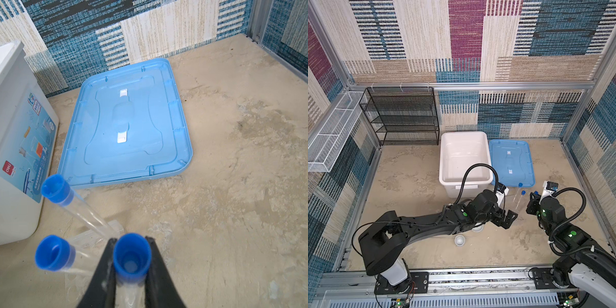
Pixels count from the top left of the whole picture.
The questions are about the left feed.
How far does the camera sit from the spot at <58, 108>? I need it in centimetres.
Maybe 45.5 cm.
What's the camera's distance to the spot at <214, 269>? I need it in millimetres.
I'd say 213 mm.
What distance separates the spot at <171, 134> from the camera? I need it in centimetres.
32.7 cm.
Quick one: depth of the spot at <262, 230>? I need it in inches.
Its depth is about 9.1 in.
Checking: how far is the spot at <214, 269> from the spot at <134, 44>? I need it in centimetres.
Approximately 51.4 cm.
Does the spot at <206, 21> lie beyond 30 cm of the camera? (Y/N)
Y
